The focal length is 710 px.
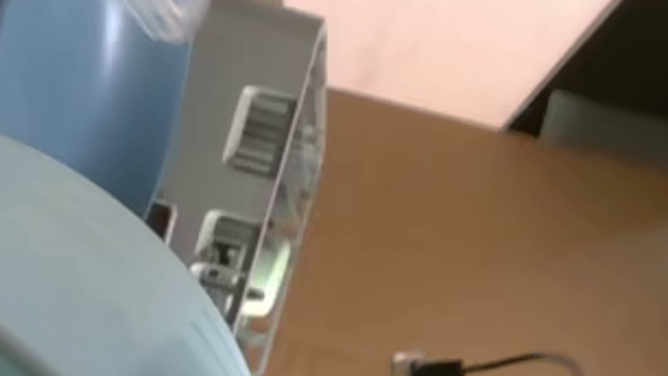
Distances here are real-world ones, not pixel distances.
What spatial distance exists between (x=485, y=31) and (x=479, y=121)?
0.307 metres

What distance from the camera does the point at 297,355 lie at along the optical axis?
1.111 metres

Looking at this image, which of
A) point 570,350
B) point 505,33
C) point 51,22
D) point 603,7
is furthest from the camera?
point 570,350

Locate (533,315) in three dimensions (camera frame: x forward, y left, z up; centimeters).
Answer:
(115.0, -31.3, -20.5)

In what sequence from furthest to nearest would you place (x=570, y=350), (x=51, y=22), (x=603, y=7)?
(x=570, y=350)
(x=603, y=7)
(x=51, y=22)

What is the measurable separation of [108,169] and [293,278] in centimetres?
77.8

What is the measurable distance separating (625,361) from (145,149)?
99.7 cm

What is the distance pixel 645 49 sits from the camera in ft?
3.578

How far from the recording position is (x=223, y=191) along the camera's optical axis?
1.652 feet

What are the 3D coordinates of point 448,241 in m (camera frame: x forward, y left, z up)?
(1.160, -0.180, -0.088)

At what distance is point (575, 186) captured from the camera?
3.915ft

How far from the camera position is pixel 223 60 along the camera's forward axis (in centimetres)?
51.8

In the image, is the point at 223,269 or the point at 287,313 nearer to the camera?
the point at 223,269

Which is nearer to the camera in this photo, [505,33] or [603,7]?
[603,7]

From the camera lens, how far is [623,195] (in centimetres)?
119.7

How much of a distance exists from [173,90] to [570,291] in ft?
3.070

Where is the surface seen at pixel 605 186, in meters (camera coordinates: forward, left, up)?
(1.197, -0.431, -0.002)

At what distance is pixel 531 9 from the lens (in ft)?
2.770

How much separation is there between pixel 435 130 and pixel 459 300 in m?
0.278

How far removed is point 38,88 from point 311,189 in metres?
0.699

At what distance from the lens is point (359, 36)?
0.980 metres

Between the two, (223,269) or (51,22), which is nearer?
(51,22)

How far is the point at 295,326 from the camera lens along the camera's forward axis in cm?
111.9
